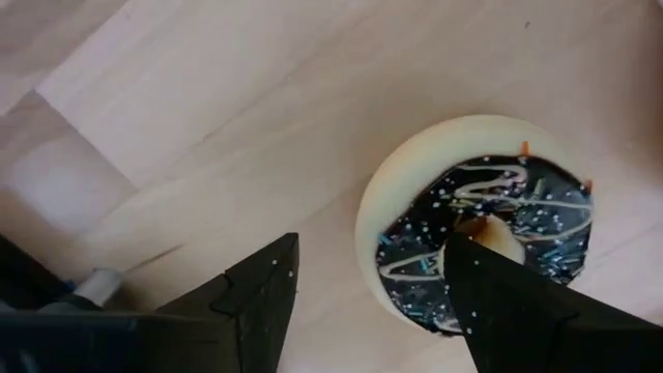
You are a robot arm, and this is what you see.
As the crow flies, the spot at pixel column 534, row 300 to the chocolate-iced donut @ column 554, row 223 is 5.6 cm.
The chocolate-iced donut @ column 554, row 223 lies at roughly 10.8 cm from the camera.
The spot at pixel column 375, row 133 has a depth from the camera of 12.4 cm.
Of the spot at pixel column 509, row 187 and the spot at pixel column 142, row 293, the more distant from the viewpoint is the spot at pixel column 142, row 293.
The spot at pixel column 330, row 126 is at a depth of 12.3 cm.
The estimated depth of the spot at pixel column 534, row 300 from the camera is 6.4 cm.
The distance from the camera to the spot at pixel column 444, row 153 is 10.2 cm.
From where the picture was taken, the spot at pixel column 396, row 34 is about 11.1 cm away.
